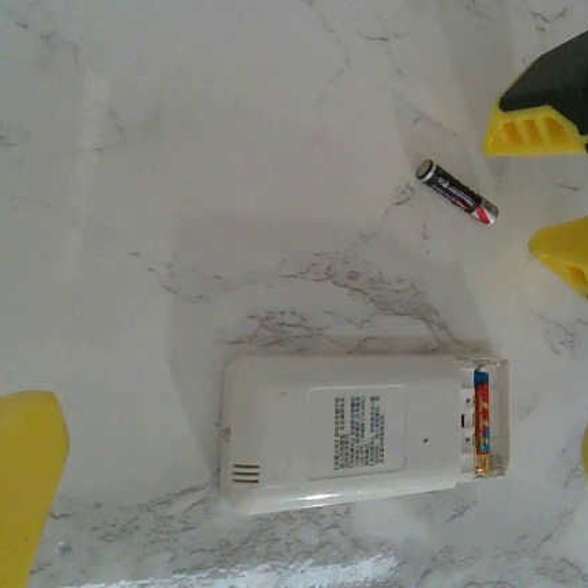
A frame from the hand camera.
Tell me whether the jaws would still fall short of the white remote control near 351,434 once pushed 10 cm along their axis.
no
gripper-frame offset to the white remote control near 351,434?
right: 0.9 cm, down: 7.8 cm, forward: 6.8 cm
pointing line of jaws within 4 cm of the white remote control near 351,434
no
